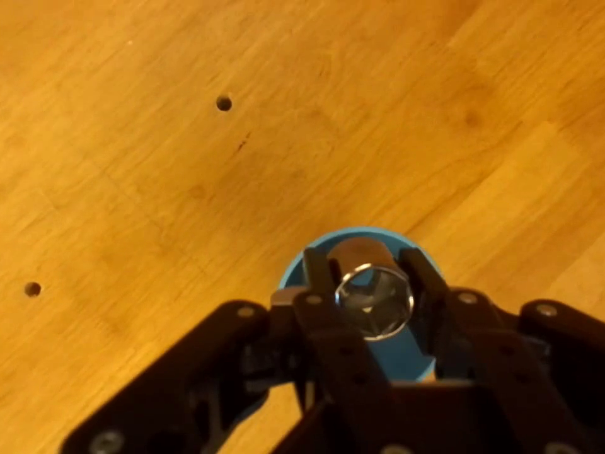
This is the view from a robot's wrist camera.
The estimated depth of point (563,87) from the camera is 11.3 in.
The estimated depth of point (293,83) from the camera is 10.9 in.
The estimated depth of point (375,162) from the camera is 11.1 in.
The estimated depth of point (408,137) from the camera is 11.1 in.
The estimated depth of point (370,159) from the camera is 11.1 in.
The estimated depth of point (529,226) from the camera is 11.3 in.
